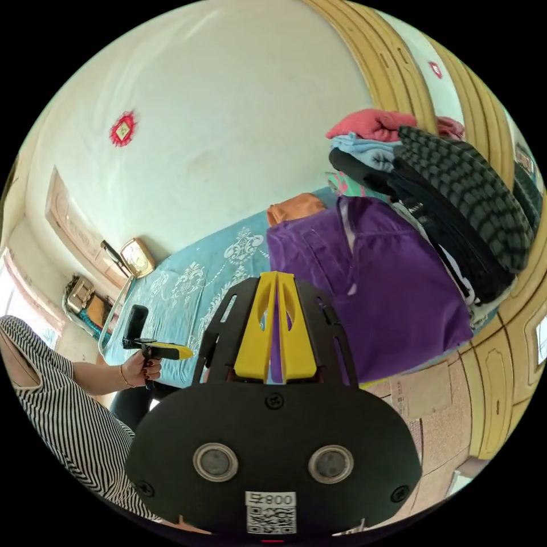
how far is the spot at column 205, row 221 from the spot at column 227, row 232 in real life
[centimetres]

I'd say 24.0 cm.

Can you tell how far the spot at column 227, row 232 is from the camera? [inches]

Somewhere near 44.2 in.

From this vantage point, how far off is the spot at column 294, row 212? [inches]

Approximately 32.6 in.

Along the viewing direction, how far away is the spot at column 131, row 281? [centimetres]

Estimated at 136.4 cm.

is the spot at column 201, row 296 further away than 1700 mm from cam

no

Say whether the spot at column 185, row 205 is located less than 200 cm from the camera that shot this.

yes

